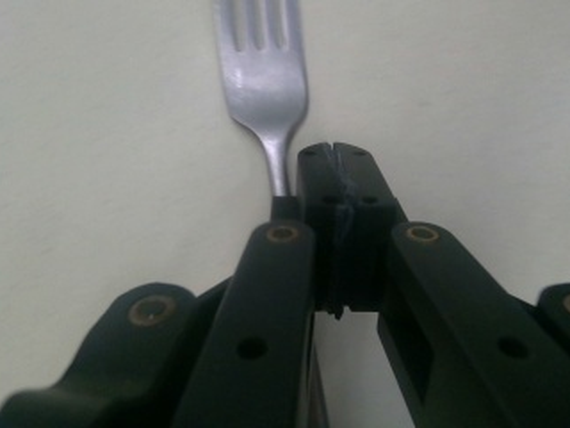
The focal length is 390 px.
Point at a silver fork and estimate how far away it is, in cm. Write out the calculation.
Pixel: (259, 31)
Edge pixels: (227, 100), (307, 91)
Span in the image = √((307 − 227)² + (100 − 91)²) = 81 px
Real span ≈ 2.2 cm
Depth = focal length × real span / span in the image = 390 × 2.2 / 81 = 10.6 cm
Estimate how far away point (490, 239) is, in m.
0.11
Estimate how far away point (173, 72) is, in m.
0.11
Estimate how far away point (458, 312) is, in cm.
5.9
